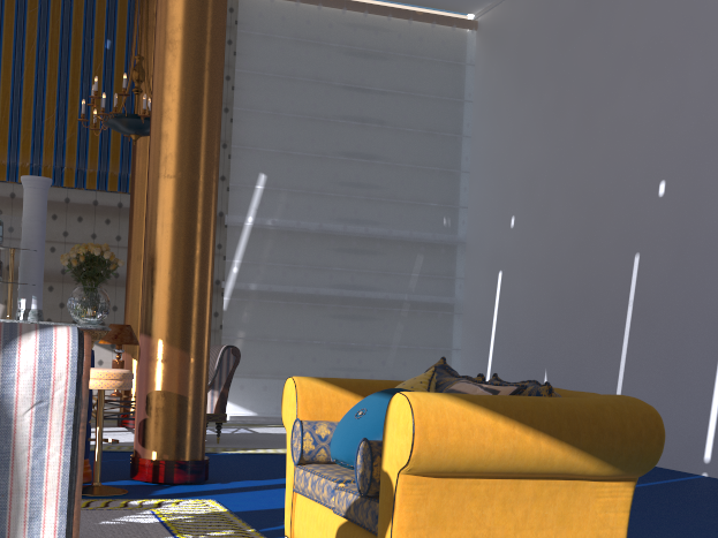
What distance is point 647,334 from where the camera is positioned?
10.4 m

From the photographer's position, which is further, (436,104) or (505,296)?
(436,104)

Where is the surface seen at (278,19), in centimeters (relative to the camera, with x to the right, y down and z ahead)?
(-108, -331, 1383)

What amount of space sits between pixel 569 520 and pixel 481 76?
11462mm

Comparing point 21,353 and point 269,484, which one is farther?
point 269,484

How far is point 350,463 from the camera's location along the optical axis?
418 cm

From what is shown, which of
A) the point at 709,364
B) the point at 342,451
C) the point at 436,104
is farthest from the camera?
the point at 436,104

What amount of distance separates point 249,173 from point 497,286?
359 centimetres

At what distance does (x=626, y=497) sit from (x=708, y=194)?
259 inches

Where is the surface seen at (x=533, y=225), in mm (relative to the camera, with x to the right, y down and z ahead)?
(2149, -533, 12810)

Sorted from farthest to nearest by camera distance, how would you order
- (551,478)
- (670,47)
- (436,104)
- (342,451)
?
(436,104) → (670,47) → (342,451) → (551,478)

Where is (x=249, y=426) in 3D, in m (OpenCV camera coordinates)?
(-1.34, 1.93, 12.39)

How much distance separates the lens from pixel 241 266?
13434 mm

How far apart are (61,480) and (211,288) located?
4666 millimetres

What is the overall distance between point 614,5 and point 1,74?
23.8 ft

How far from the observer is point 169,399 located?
6.89 metres

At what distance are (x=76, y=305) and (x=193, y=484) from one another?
1.46 metres

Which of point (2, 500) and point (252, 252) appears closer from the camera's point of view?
point (2, 500)

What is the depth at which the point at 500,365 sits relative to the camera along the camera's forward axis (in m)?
13.3

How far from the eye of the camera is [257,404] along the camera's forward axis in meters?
13.4

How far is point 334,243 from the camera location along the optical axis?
13.9 metres

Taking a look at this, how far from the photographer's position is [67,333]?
250 centimetres

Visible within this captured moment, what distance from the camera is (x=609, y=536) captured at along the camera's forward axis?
3757 millimetres
